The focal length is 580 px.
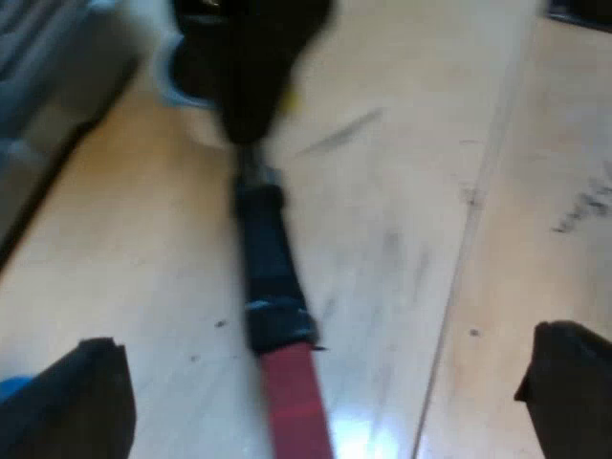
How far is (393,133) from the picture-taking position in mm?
378

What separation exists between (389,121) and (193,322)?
0.181 metres

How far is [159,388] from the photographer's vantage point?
305 mm

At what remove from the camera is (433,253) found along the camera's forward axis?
0.339 meters

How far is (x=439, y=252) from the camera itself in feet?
1.114

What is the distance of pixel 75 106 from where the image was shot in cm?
34.7

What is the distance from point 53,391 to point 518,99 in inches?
14.62

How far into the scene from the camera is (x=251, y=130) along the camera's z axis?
222mm

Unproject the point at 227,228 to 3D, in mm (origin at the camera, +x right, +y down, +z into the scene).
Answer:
(-52, -10, 347)

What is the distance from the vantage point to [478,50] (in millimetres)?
409

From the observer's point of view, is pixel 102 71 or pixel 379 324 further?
pixel 102 71

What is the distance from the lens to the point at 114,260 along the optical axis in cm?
33.8

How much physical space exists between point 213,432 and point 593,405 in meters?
0.239

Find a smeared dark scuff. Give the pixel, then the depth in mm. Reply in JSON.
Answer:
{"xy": [335, 134], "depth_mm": 379}

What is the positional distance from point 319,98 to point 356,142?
1.67 inches

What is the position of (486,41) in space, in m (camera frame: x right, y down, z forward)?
(0.122, -0.143, 0.413)

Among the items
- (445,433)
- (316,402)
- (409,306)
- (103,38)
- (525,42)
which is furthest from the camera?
(525,42)

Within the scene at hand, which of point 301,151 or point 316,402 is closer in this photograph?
point 316,402

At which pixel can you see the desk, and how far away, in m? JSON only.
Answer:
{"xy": [402, 143], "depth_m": 0.375}
